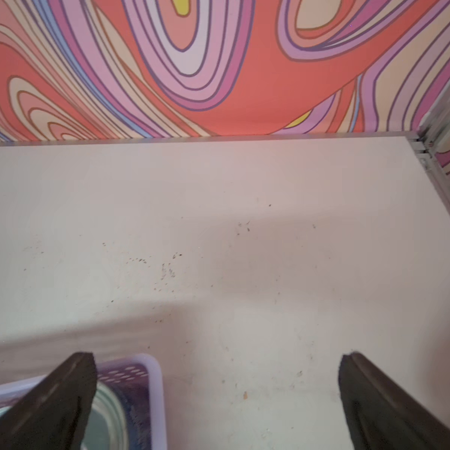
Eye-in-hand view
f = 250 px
> how far left right up down to get on the lilac basket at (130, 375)
Left by 7.8 centimetres and down by 11.4 centimetres
